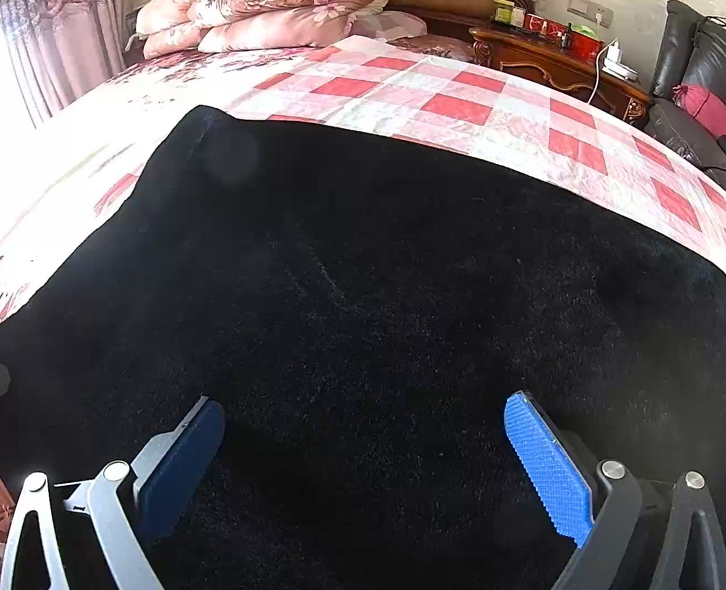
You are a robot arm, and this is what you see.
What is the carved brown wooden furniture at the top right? Nightstand
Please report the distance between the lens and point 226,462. 104 millimeters
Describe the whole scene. A two-fingered gripper with blue pads is held open over a black cloth, with nothing between its fingers. The cloth lies on a red and white checked cover that seems to be on a bed. Behind it are pink floral bedding, a carved wooden nightstand with items on top, and a black leather seat.
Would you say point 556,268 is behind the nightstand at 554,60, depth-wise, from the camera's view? nope
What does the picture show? An open gripper with blue finger pads above a black cloth spread over a checked cover in a bedroom.
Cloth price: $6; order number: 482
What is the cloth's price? It is $6.
